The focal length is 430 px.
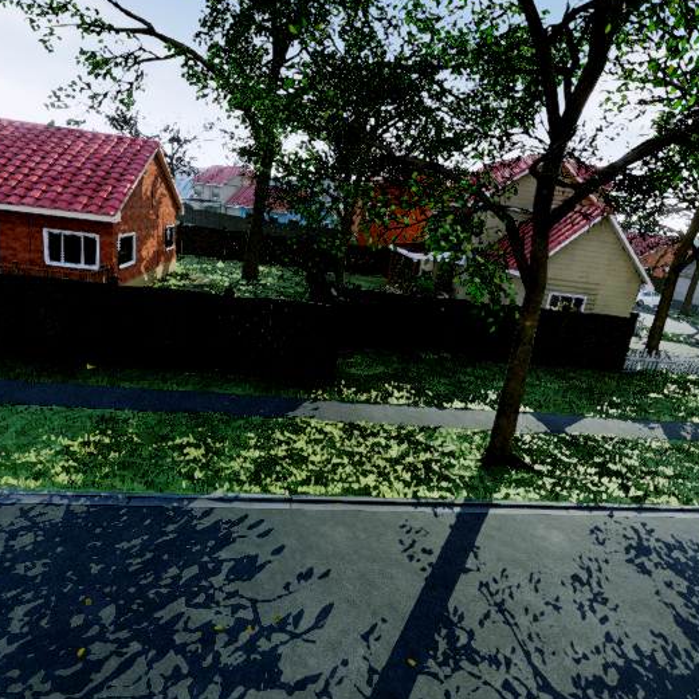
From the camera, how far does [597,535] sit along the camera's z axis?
8.32 meters

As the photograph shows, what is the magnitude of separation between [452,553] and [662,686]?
293cm

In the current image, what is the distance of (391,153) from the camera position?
9530 millimetres

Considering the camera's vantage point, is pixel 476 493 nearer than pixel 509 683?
No

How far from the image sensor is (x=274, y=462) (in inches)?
356

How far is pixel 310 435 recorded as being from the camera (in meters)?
10.2

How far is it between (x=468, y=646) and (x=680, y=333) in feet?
107

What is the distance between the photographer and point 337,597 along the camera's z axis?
6.30m

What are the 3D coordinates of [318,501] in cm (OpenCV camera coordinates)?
(-58, 281, 821)

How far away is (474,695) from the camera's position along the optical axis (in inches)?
208

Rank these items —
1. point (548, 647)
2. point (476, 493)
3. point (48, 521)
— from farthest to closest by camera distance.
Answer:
point (476, 493)
point (48, 521)
point (548, 647)

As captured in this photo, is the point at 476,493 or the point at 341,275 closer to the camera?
the point at 476,493

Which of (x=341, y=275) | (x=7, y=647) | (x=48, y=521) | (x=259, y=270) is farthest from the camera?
(x=259, y=270)

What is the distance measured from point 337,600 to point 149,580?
2.63 m

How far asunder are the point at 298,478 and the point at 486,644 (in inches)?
164

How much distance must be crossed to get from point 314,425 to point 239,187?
69.7 metres

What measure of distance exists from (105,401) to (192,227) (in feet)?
82.7

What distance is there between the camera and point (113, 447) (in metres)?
8.79

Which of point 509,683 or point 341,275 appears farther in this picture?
point 341,275

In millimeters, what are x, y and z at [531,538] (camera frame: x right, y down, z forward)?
(3302, 3402, 8007)

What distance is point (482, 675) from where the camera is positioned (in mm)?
5527

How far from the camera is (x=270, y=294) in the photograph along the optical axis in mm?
23232

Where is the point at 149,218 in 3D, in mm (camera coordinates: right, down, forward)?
(-9883, -6537, 20812)
